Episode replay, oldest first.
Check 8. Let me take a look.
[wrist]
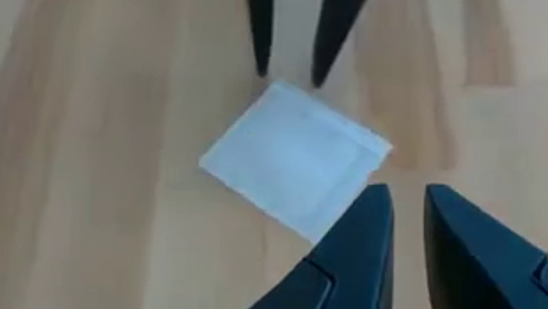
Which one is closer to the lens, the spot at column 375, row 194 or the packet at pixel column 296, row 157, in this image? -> the spot at column 375, row 194
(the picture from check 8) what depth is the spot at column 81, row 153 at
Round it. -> approximately 26 centimetres
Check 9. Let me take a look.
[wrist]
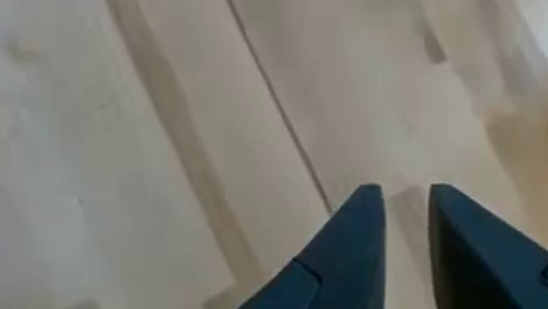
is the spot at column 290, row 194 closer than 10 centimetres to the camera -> nope
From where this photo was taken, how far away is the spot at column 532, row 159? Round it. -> approximately 26 centimetres
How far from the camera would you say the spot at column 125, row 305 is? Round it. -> approximately 21 centimetres
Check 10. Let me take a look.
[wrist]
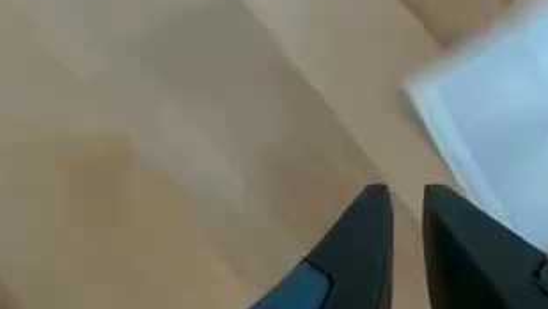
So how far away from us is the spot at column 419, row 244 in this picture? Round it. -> approximately 14 centimetres
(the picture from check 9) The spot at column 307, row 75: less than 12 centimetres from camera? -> nope
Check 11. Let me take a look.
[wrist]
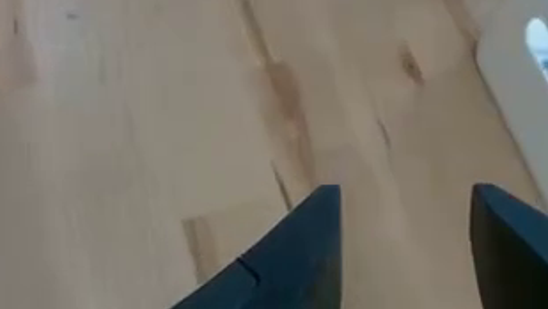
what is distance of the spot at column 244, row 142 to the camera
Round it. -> approximately 27 centimetres
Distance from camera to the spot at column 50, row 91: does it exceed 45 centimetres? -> nope
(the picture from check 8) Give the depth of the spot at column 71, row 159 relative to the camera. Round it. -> approximately 26 centimetres
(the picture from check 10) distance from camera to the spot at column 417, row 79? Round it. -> approximately 14 centimetres
